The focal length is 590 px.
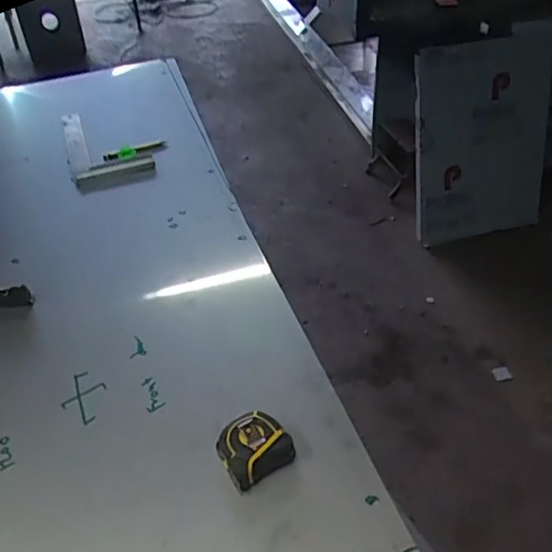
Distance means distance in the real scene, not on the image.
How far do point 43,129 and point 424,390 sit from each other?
47.04 inches

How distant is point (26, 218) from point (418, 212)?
1.57 metres

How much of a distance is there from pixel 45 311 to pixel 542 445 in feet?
4.12

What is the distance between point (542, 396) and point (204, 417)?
1237 millimetres

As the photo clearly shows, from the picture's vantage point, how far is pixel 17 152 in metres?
1.17

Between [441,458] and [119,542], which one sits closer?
[119,542]

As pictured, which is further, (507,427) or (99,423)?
(507,427)

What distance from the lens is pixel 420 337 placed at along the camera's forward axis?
1.85 m

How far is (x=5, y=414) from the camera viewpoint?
28.41 inches

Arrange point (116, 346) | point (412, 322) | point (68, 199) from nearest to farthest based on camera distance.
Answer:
point (116, 346)
point (68, 199)
point (412, 322)

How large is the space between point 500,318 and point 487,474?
1.942ft

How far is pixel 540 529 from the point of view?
1.33m

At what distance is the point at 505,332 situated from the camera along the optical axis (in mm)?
1864

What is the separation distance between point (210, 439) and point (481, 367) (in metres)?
1.28

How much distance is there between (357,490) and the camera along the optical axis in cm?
61.5

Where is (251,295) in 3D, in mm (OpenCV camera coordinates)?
(-33, 26, 795)

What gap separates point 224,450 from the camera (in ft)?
2.05

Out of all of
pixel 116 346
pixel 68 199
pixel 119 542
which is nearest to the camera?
pixel 119 542

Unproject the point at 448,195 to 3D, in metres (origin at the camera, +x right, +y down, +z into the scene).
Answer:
(0.634, -0.295, 2.168)

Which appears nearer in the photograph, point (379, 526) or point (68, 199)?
point (379, 526)

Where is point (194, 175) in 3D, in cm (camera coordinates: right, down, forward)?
(-15.3, -18.9, 111.2)

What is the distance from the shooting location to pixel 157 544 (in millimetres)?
572

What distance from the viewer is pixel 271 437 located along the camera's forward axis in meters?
0.63
